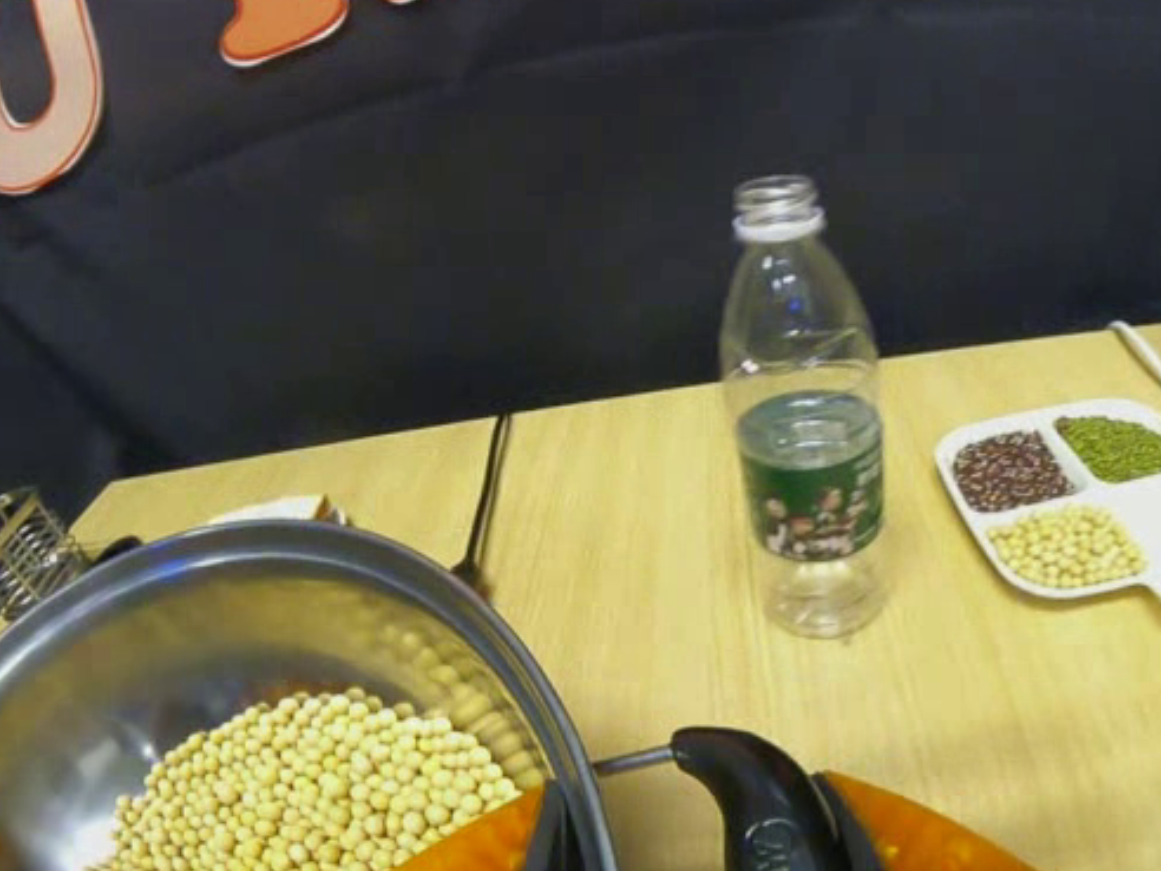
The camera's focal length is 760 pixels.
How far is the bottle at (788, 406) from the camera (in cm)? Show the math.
Real size ~ 5.5 cm
Edge pixels: (728, 411), (877, 401)
Apparent size = sqrt((877 - 728)**2 + (411 - 401)**2) = 149 px
Distance from the camera = focal length * real size / apparent size = 760 * 5.5 / 149 = 28.1 cm
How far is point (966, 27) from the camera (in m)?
0.453
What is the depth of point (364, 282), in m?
0.570
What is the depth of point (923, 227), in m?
0.554
